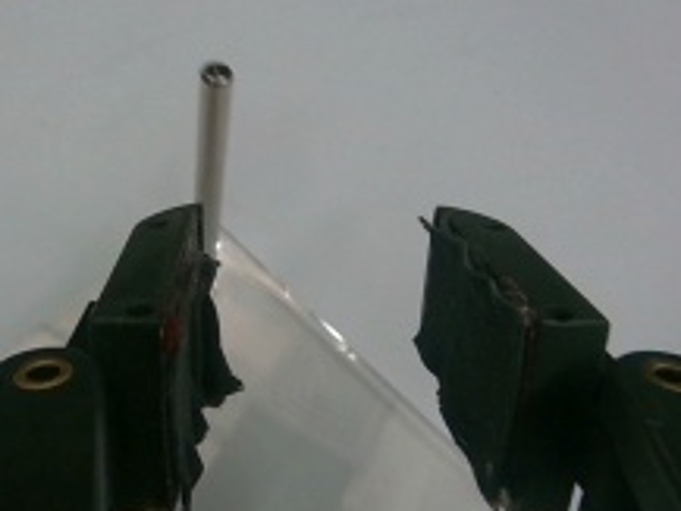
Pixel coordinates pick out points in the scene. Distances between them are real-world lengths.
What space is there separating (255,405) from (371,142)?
3.94 inches

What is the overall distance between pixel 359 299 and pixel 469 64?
0.12m

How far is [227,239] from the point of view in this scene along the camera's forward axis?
18.9cm

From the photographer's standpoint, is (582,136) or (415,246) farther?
(582,136)

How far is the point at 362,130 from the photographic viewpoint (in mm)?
226

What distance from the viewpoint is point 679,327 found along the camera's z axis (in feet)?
0.66

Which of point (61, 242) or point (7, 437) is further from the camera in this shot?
point (61, 242)

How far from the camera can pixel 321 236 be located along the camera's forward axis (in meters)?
0.20

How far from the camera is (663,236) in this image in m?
0.22

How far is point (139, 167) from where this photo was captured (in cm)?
19.9

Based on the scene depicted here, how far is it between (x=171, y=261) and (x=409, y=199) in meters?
0.14

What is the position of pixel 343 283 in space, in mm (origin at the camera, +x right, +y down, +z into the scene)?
(0, 8, 188)

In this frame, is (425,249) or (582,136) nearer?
(425,249)

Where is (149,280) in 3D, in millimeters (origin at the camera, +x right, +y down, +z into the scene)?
(-23, 3, 80)

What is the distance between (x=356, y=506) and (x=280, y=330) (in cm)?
4.6

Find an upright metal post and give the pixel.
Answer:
(214,148)

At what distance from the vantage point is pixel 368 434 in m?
0.16

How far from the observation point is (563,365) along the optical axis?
77 mm
